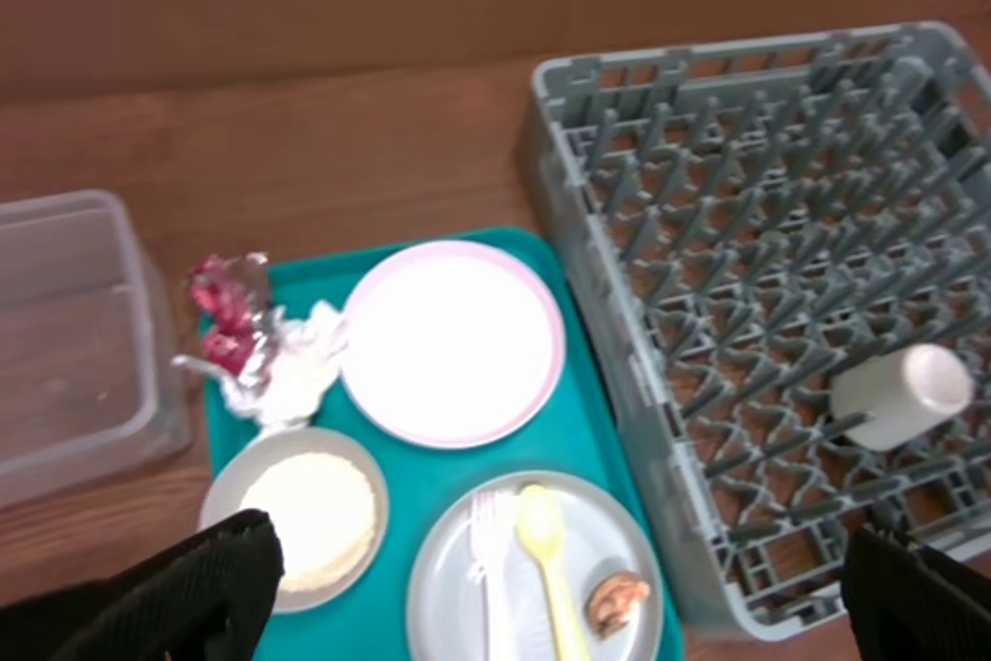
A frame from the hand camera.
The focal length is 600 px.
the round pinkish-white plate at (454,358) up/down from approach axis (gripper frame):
6.8 inches down
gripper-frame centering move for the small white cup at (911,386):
10.2 inches right, 6.3 inches down
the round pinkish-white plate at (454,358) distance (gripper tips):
16.6 inches
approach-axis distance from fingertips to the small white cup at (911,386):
12.2 inches
